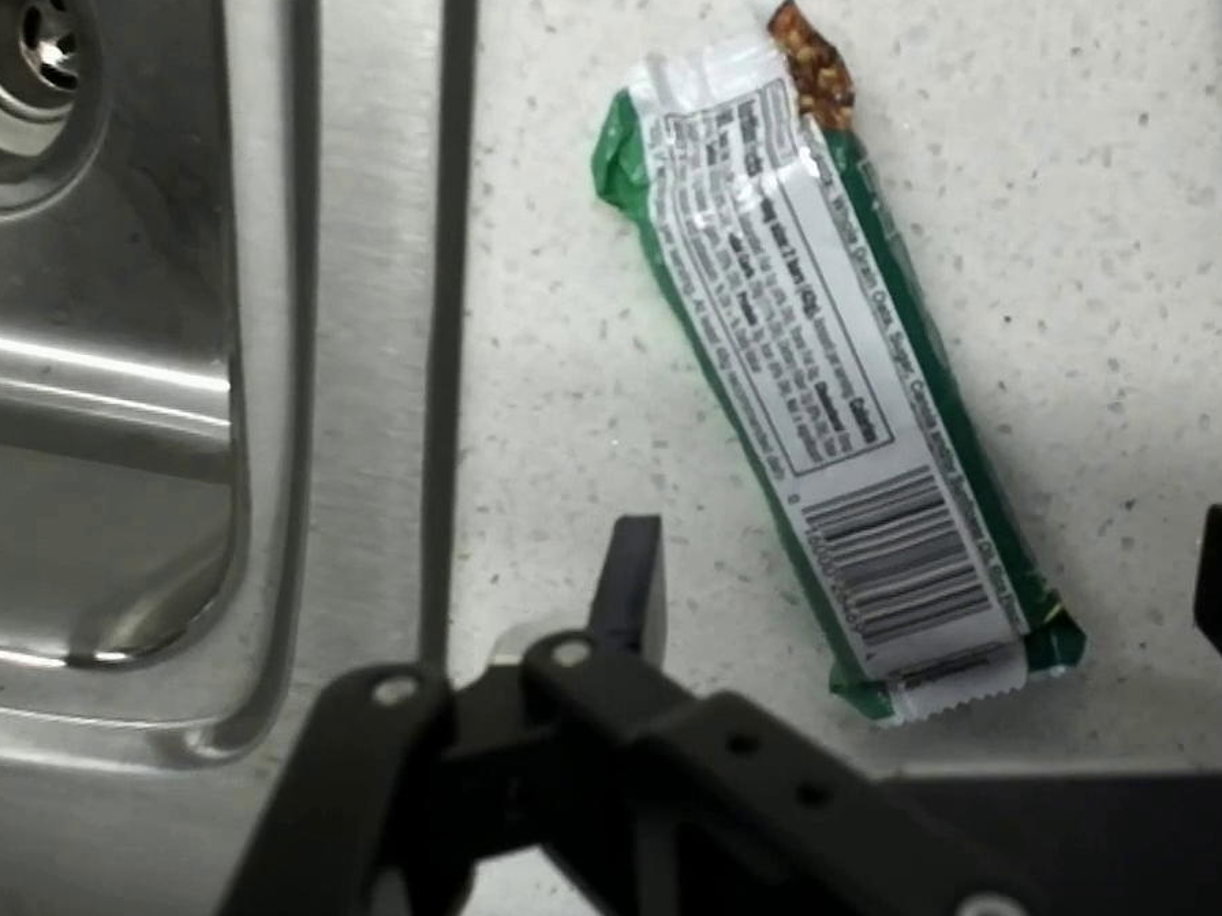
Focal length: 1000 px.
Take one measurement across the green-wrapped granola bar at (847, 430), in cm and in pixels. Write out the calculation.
Actual size ≈ 13.3 cm
Edge pixels: (690, 55), (961, 701)
Apparent size = √((961 - 690)² + (701 - 55)²) = 701 px
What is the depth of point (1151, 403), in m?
0.191
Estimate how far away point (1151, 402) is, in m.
0.191
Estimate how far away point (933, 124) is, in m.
0.178
